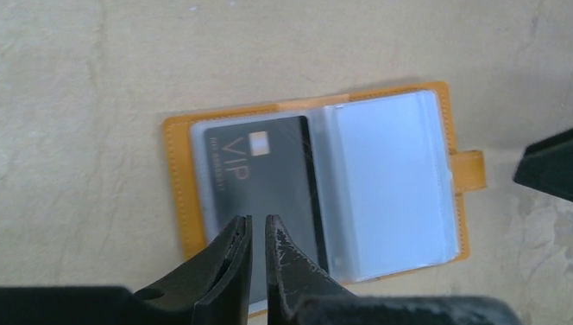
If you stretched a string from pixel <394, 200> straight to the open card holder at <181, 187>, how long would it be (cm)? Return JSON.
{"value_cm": 11.0}

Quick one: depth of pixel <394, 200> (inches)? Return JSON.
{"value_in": 7.8}

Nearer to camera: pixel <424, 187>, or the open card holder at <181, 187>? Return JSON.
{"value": "open card holder at <181, 187>"}

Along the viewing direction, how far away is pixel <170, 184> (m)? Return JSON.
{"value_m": 0.173}

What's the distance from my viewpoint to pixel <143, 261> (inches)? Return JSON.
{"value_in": 6.6}

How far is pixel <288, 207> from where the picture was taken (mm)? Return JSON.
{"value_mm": 183}

